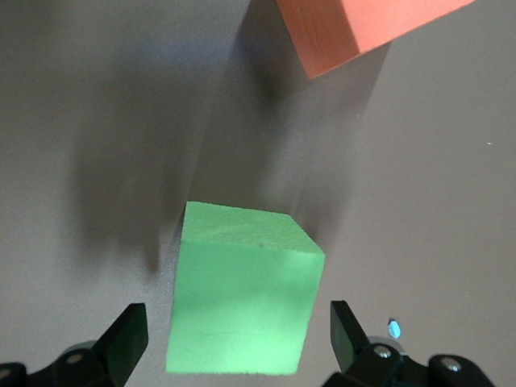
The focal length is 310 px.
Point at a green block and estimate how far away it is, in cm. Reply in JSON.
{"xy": [250, 266], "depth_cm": 12.6}
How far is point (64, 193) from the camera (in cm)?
16.2
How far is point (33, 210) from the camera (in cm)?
16.1
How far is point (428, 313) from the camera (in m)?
0.222
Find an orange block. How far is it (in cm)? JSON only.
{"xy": [332, 31], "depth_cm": 13.3}
